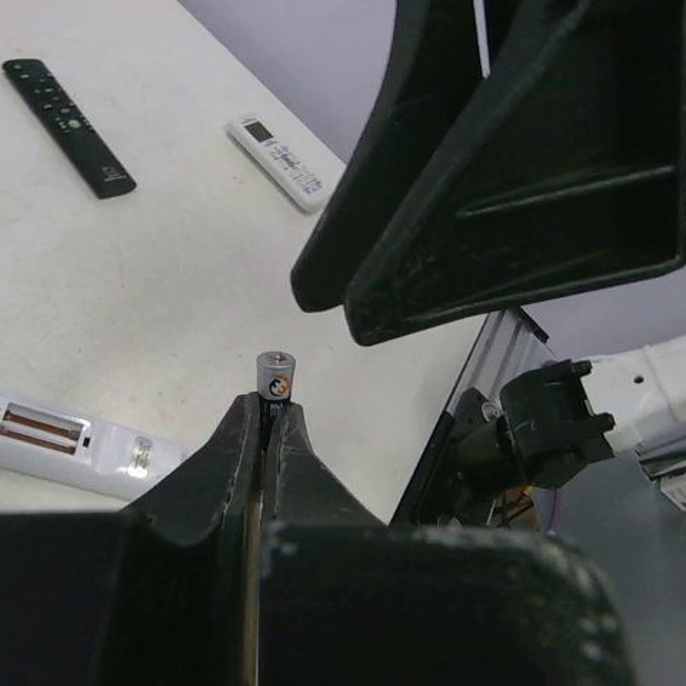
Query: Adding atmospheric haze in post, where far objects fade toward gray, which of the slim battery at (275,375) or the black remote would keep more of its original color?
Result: the slim battery
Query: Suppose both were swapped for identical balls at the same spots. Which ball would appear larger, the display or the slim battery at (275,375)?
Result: the slim battery
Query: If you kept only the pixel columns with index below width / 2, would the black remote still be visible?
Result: yes
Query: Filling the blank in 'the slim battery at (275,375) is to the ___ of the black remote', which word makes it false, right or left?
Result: left
